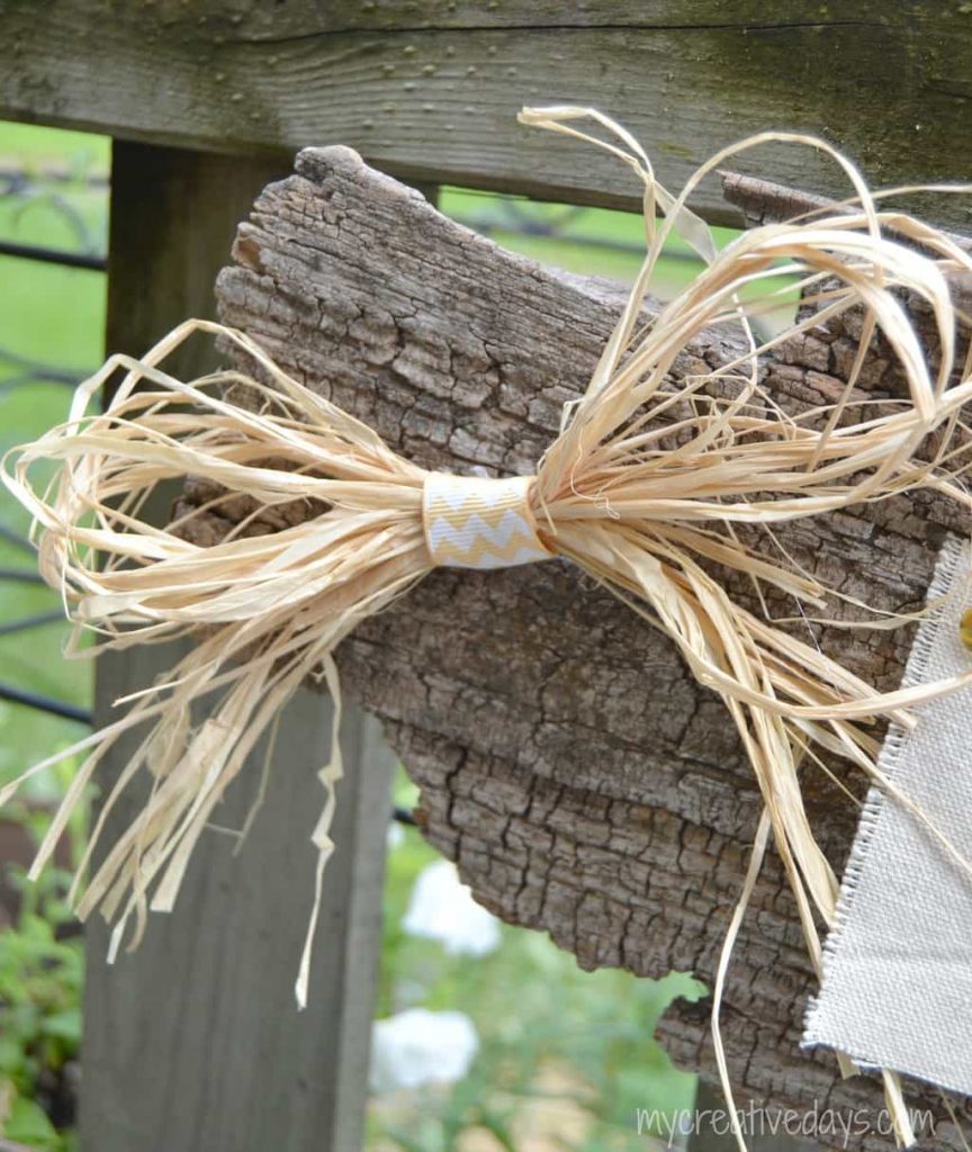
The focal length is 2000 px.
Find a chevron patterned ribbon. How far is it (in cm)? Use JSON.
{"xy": [480, 522], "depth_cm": 37.7}
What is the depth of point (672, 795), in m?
0.39
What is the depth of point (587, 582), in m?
0.39
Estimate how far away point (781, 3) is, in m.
0.39
